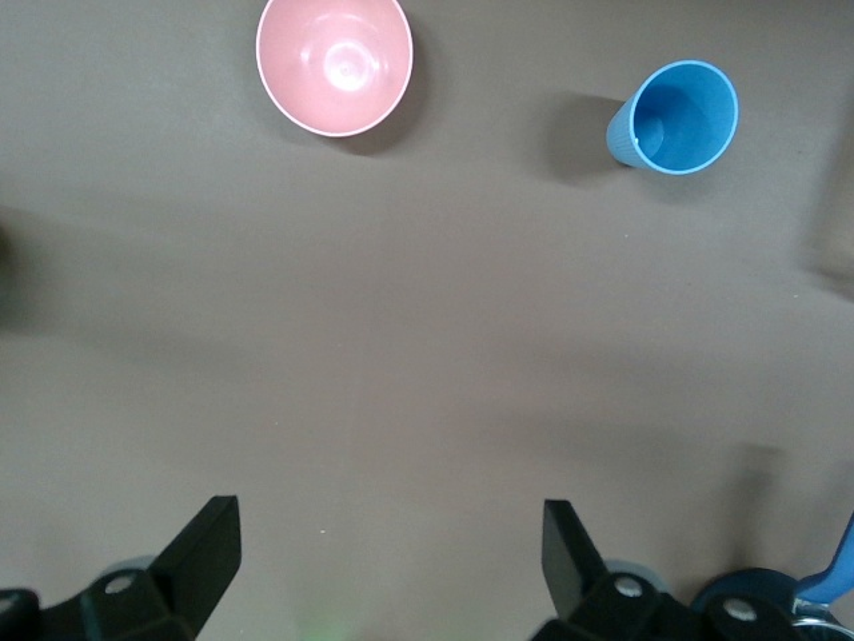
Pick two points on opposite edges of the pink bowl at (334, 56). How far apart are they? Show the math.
Physical span: about 13.4 cm
Edge pixels: (259, 68), (411, 68)
Apparent span = 411 - 259 = 152 px
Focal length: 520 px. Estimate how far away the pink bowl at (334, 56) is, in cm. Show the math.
Depth = focal length * physical span / apparent span = 520 * 13.4 / 152 = 45.8 cm
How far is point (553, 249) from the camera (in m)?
0.52
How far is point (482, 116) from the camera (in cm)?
49.7
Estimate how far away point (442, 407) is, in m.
0.56
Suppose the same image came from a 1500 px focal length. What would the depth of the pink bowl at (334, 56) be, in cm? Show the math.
Depth = focal length * physical span / apparent span = 1500 * 13.4 / 152 = 132.2 cm
